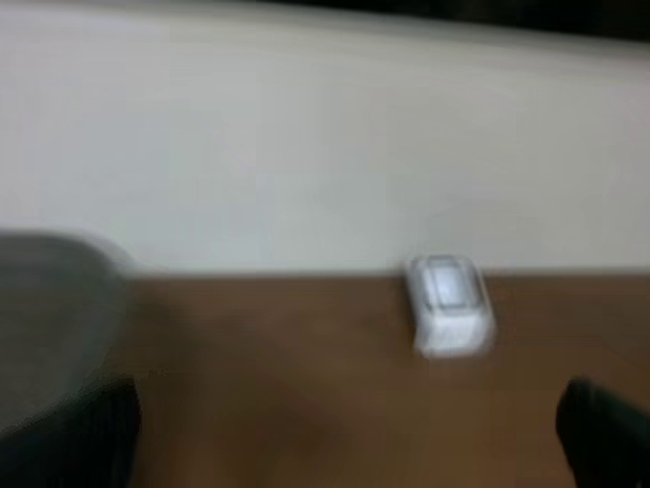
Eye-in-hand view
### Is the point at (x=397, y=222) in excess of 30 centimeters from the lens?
yes

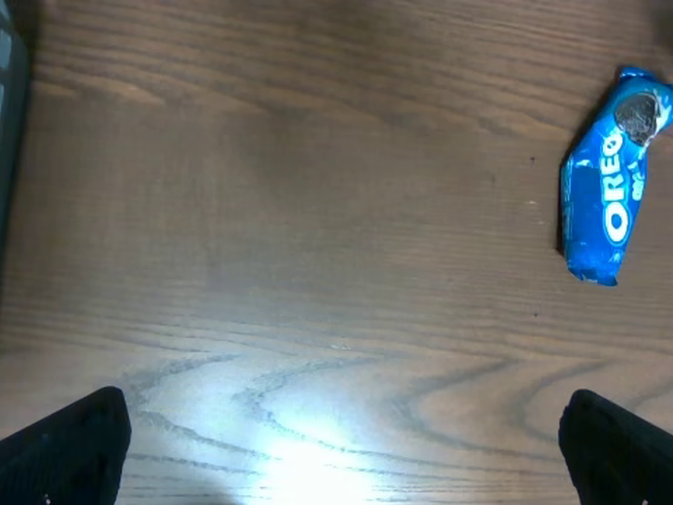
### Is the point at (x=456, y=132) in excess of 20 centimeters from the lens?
yes

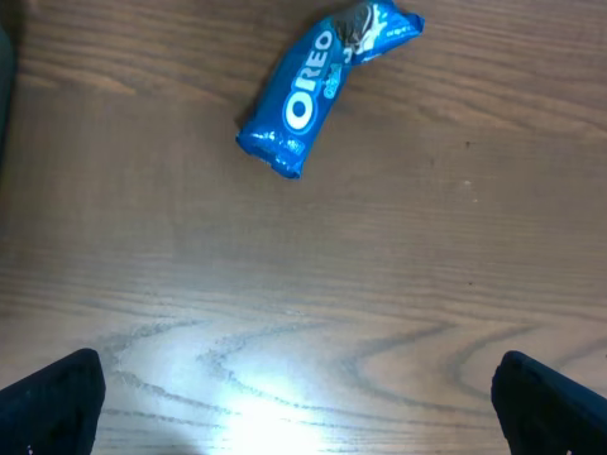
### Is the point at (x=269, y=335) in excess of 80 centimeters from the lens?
no

